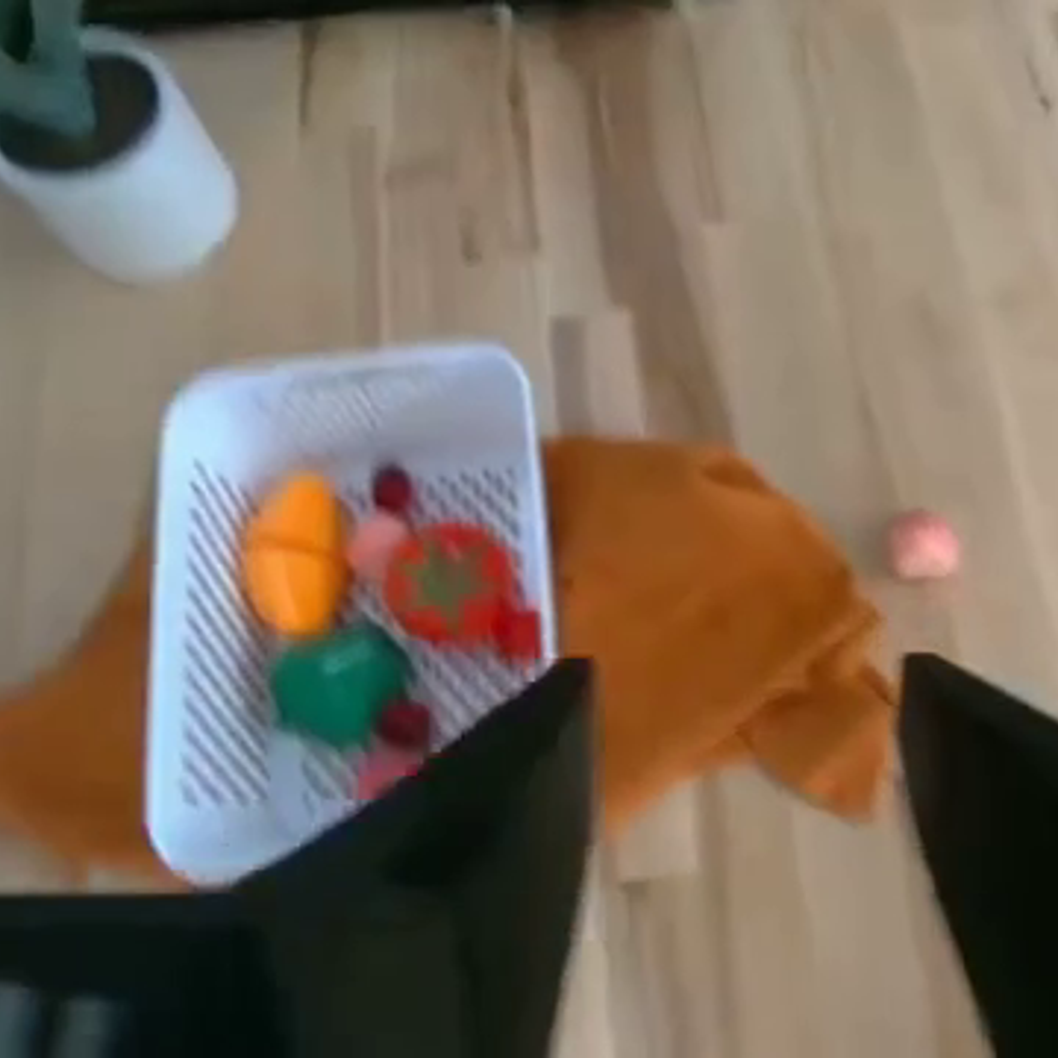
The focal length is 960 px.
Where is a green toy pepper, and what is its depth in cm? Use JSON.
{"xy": [342, 674], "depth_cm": 39.6}
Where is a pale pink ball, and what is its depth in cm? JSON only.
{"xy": [924, 545], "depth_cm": 43.4}
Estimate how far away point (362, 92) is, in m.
0.553
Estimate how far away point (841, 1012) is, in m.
0.395
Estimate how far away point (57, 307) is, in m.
0.507
